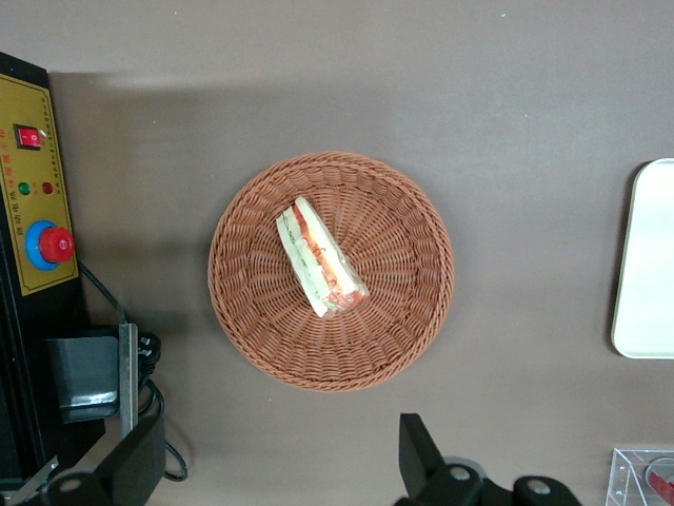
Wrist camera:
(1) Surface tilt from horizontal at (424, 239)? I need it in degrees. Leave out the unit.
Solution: 47
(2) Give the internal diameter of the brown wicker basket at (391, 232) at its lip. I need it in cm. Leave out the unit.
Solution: 27.0
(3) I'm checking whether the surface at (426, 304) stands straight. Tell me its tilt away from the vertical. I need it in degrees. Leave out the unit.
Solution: 43
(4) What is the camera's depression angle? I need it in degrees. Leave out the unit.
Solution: 82
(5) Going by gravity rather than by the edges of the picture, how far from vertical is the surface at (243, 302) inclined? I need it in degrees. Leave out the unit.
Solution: 42
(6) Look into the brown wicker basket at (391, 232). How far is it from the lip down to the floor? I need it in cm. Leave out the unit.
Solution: 4.0
